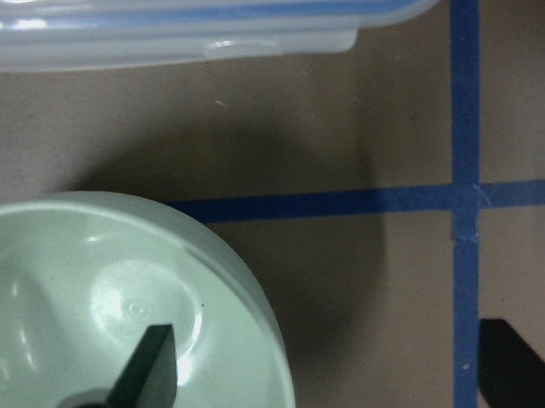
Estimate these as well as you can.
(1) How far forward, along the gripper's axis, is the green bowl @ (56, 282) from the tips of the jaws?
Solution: roughly 3.8 cm
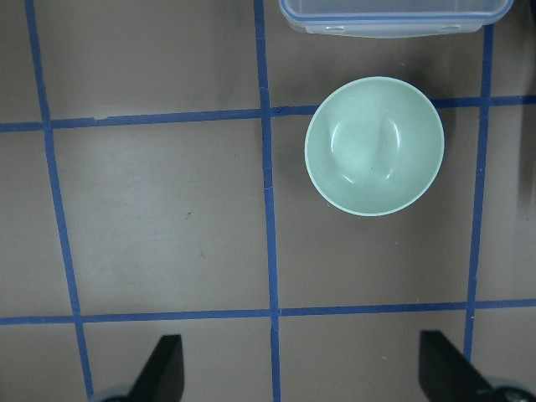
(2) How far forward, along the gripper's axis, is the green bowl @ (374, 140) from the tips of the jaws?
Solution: roughly 27.8 cm
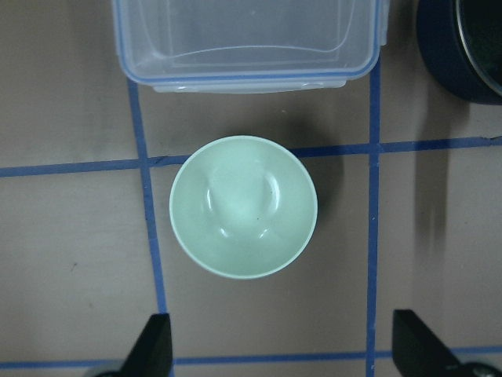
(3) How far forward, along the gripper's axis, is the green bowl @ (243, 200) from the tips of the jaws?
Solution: roughly 22.6 cm
